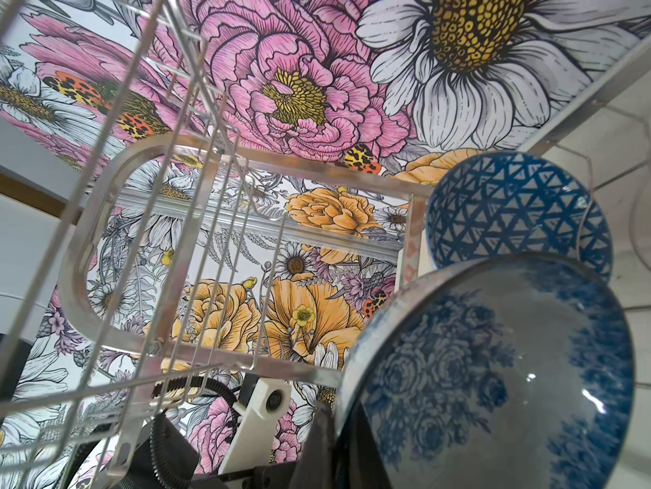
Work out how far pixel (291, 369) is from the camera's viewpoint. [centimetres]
20.2 cm.
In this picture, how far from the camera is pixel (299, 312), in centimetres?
80.6 cm.
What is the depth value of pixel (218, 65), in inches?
14.5 in.
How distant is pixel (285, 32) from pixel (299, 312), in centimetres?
64.3 cm.
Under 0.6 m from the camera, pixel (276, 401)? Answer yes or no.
Yes.
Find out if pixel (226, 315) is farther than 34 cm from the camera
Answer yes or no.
Yes.
